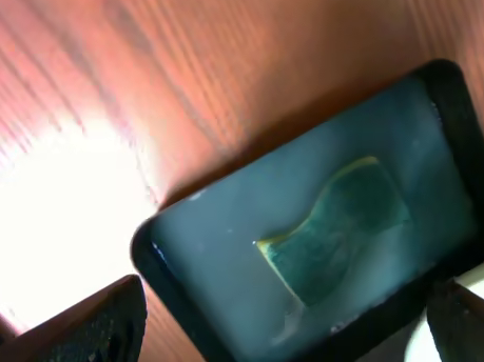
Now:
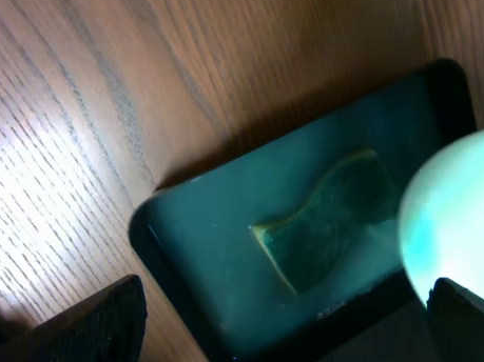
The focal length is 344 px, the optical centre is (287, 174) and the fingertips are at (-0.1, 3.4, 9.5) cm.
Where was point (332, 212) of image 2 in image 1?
[336, 222]
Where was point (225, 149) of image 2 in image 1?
[225, 165]
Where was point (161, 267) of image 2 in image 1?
[167, 287]
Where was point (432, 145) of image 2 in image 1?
[437, 148]
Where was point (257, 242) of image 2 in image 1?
[263, 257]
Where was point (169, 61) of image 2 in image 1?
[164, 84]
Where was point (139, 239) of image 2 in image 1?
[143, 258]
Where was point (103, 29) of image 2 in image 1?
[101, 60]
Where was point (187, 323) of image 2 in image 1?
[193, 340]
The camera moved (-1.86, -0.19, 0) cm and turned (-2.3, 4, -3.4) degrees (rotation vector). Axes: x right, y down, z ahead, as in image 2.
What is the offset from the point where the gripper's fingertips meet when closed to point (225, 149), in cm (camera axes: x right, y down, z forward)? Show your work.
In image 1: (225, 165)
Lens distortion: small
Without the rotation = (225, 165) rotated by (2.3, -4, 3.4) degrees = (201, 146)
Parallax in x = 201 - 225 = -24 px
Pixels from centre = 201 - 287 = -86 px
Depth = (focal length · move right - pixels from centre · move ahead) / parallax = (344 · (-1.86) - (-86) · 0) / (-24) = (-639.84 - 0) / (-24) = -639.84 / (-24) = 26.7 cm
Right of the camera = (x - centre x) · depth / focal length = (225 - 287) · 26.7 / 344 = -4.8 cm
Down from the camera = (y - centre y) · depth / focal length = (149 - 174) · 26.7 / 344 = -1.9 cm
From the fingertips = (right, down, depth) - fingertips = (-4.8, -1.9, 26.7) - (-0.1, 3.4, 9.5) = (-4.7, -5.3, 17.2) cm
Between the fingers? no
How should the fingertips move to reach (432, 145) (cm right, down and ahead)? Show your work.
In image 1: (437, 148)
Lens distortion: small
Without the rotation = (437, 148) rotated by (2.3, -4, 3.4) degrees = (411, 143)
Parallax in x = 411 - 432 = -21 px
Pixels from centre = 411 - 287 = 124 px
Depth = (focal length · move right - pixels from centre · move ahead) / parallax = (344 · (-1.86) - 124 · 0) / (-21) = (-639.84 - 0) / (-21) = -639.84 / (-21) = 30.5 cm
Right of the camera = (x - centre x) · depth / focal length = (432 - 287) · 30.5 / 344 = 12.9 cm
Down from the camera = (y - centre y) · depth / focal length = (145 - 174) · 30.5 / 344 = -2.6 cm
From the fingertips = (right, down, depth) - fingertips = (12.9, -2.6, 30.5) - (-0.1, 3.4, 9.5) = (13.0, -6.0, 21.0) cm
Between the fingers? no
